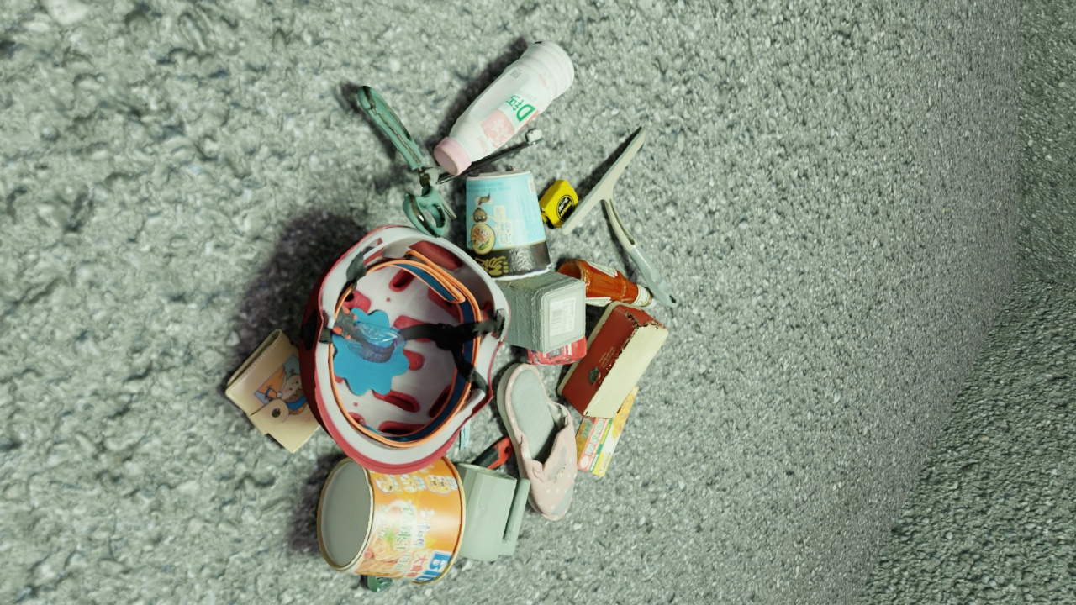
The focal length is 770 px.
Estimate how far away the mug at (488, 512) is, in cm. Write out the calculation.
Edges: (493, 470), (493, 561)
True size ≈ 11.8 cm
Apparent size = 561 − 470 = 91 px
Distance from the camera = focal length × true size ÷ apparent size = 770 × 11.8 ÷ 91 = 99.8 cm
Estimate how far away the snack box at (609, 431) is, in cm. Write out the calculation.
Edges: (636, 387), (600, 476)
True size ≈ 15.2 cm
Apparent size = √((636 − 600)² + (476 − 387)²) = 96 px
Distance from the camera = focal length × true size ÷ apparent size = 770 × 15.2 ÷ 96 = 121.9 cm
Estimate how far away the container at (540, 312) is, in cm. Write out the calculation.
Edges: (497, 284), (585, 284)
True size ≈ 11.1 cm
Apparent size = 585 − 497 = 88 px
Distance from the camera = focal length × true size ÷ apparent size = 770 × 11.1 ÷ 88 = 97.1 cm
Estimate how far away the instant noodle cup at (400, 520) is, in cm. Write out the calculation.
Edges: (316, 520), (464, 520)
True size ≈ 16.5 cm
Apparent size = 464 − 316 = 148 px
Distance from the camera = focal length × true size ÷ apparent size = 770 × 16.5 ÷ 148 = 85.8 cm
